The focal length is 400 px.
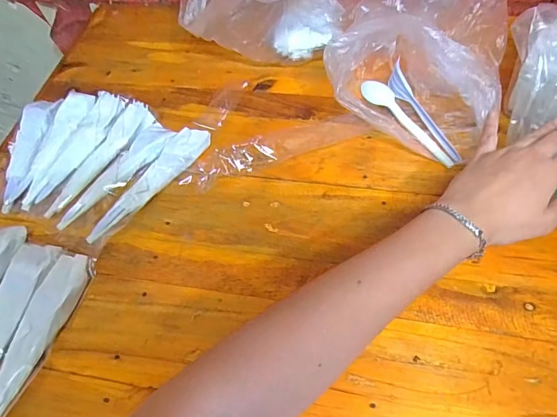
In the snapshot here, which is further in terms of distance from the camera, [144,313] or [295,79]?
[295,79]

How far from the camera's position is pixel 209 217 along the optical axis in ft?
1.29

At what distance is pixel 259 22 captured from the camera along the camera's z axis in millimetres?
453

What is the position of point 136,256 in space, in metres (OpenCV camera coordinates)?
(-0.134, 0.045, 0.375)

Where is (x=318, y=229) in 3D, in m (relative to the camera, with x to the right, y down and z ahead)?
(0.038, 0.020, 0.378)

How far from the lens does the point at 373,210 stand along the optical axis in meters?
0.38

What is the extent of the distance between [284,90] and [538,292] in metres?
0.33

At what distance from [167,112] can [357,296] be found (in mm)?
331

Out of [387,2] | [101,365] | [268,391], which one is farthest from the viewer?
[387,2]

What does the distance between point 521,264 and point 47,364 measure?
1.330ft

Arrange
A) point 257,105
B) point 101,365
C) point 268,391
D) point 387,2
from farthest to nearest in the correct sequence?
point 257,105 > point 387,2 > point 101,365 > point 268,391

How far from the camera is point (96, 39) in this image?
554mm

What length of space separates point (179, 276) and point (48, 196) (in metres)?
0.18

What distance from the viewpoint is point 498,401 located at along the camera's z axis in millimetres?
292

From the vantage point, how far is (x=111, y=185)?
40.4cm

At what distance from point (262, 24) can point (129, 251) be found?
29.2 centimetres

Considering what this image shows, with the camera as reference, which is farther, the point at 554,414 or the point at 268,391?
the point at 554,414

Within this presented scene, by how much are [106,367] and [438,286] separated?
287 millimetres

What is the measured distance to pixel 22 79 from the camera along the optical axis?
782mm

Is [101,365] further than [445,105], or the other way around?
[445,105]

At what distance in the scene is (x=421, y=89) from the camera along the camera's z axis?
447 mm

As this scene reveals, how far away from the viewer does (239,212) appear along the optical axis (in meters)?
0.39

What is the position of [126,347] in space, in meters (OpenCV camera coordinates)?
(-0.129, 0.118, 0.336)
